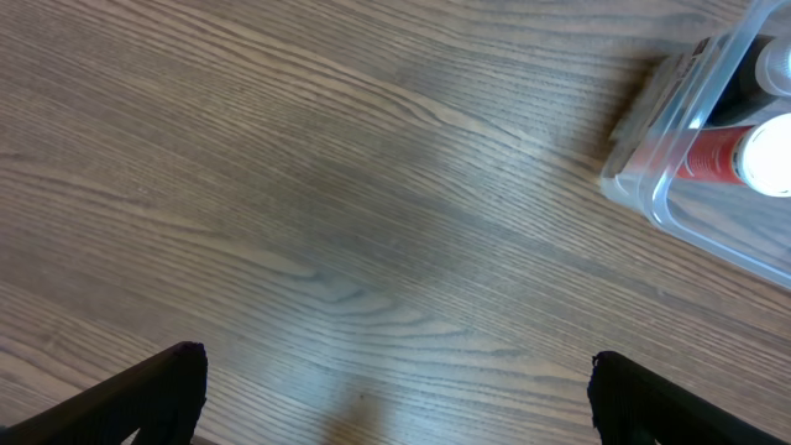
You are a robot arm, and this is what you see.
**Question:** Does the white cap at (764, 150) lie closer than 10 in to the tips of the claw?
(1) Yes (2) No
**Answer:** 1

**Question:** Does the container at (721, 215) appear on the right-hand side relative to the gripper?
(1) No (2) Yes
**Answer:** 2

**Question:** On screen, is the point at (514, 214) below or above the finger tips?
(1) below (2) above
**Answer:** 2

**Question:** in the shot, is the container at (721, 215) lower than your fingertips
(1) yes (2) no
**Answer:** 2

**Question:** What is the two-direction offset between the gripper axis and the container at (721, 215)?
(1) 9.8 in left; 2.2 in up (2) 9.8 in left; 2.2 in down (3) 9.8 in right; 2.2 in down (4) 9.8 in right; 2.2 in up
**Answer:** 3

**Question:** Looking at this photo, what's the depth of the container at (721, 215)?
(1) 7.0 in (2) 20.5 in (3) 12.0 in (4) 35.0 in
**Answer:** 3

